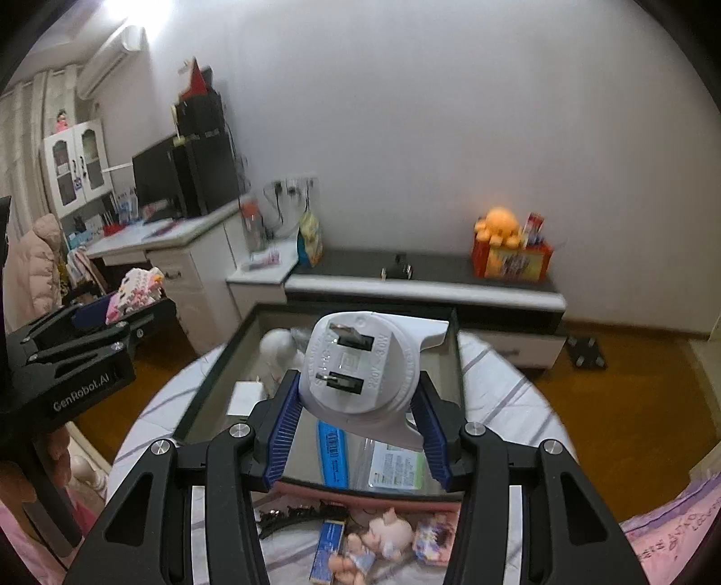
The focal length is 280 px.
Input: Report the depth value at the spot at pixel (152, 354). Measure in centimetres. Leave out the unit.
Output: 142.1
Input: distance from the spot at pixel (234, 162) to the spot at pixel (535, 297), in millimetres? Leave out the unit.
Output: 1484
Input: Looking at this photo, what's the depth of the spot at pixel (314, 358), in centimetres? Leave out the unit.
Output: 10.0
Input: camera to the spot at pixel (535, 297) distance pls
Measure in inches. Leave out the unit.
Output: 36.5
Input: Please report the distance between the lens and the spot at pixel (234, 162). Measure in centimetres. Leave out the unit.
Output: 114.3
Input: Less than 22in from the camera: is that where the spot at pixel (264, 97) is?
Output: No
